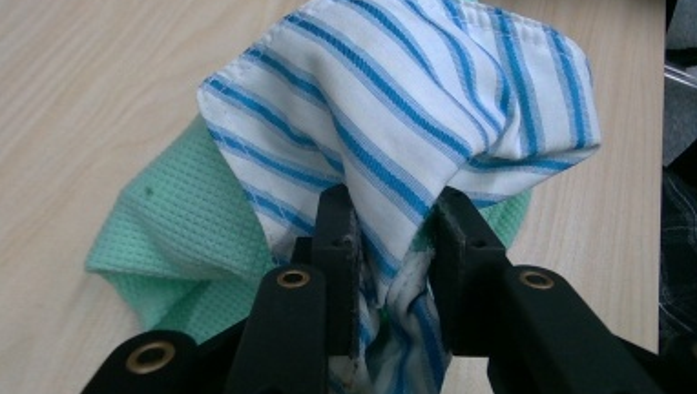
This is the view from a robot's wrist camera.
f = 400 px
**Who is nearer to the camera, point (128, 150) or point (294, 382)?**
point (294, 382)

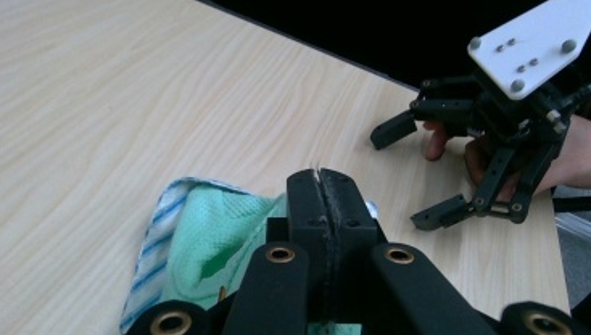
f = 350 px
**Who is nearer to the camera, point (197, 227) or point (103, 140)?**
point (197, 227)

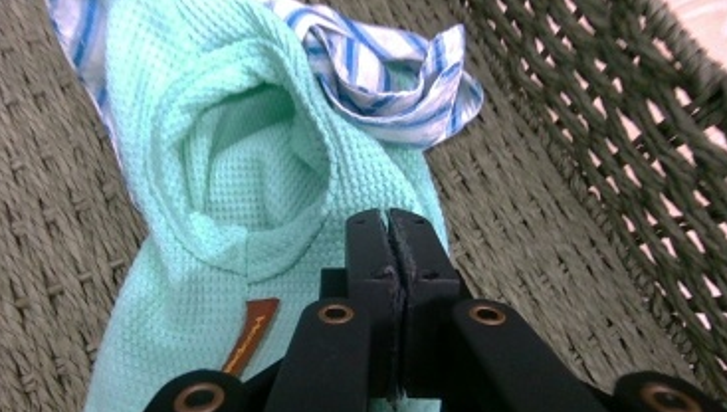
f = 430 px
**Who is nearer to the camera, point (454, 195) or the mint-green waffle cloth near (224, 129)?**
the mint-green waffle cloth near (224, 129)

